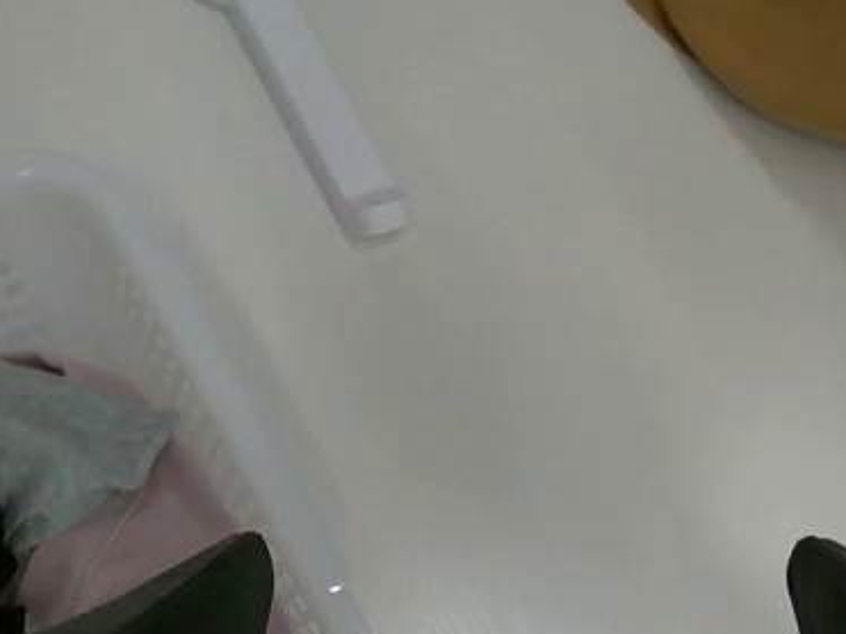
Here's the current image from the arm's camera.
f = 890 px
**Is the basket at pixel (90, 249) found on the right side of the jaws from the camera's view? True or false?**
false

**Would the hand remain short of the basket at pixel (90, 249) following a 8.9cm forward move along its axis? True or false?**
true

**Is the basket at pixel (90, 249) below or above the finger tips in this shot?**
above

